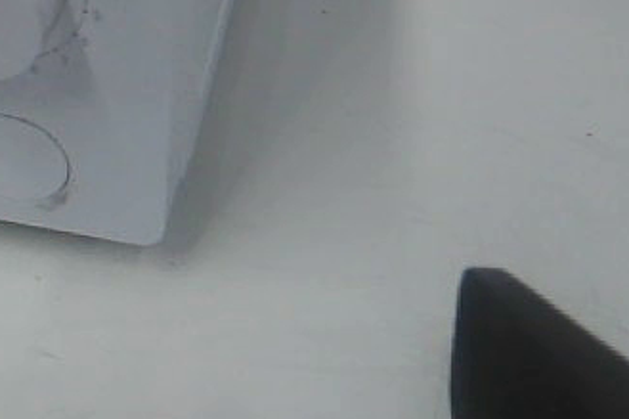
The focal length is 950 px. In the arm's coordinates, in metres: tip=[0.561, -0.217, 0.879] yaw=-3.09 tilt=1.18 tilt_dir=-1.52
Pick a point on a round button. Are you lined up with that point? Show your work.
Round button: pixel (12, 163)
Where the gripper would land if lowered vertically: below the image
Gap right in the image: about -0.047 m
Gap up in the image: about 0.124 m
Image right, in the arm's axes = (cos(yaw), sin(yaw)) = (cos(-3.09), sin(-3.09)) = (-0.999, -0.052)
Image up, in the arm's axes = (-sin(yaw), cos(yaw)) = (0.052, -0.999)
Move = gap right * image right + gap up * image up = -0.047 * (-0.999, -0.052) + 0.124 * (0.052, -0.999) = (0.053, -0.121) m
New position = tip + move = (0.561, -0.217) + (0.053, -0.121) = (0.614, -0.338) m
Distance to move = sqrt(0.053^2 + (-0.121)^2) = 0.132 m
Lined up (within 0.02 m)? 0.132 >= 0.02, so no
